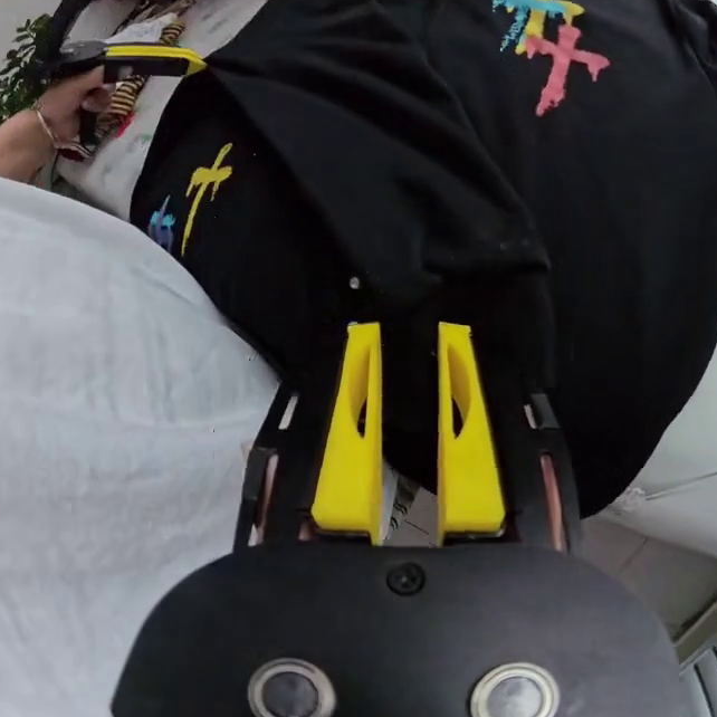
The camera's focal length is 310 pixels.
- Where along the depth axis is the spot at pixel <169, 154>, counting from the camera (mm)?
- 320 mm.
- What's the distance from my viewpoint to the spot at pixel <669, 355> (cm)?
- 12.4 cm.
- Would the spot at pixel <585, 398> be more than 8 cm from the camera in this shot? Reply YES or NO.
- YES.
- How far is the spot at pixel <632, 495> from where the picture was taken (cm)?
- 14.9 cm.
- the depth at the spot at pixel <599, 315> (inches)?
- 5.7 in.
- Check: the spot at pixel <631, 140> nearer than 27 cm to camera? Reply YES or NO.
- YES.
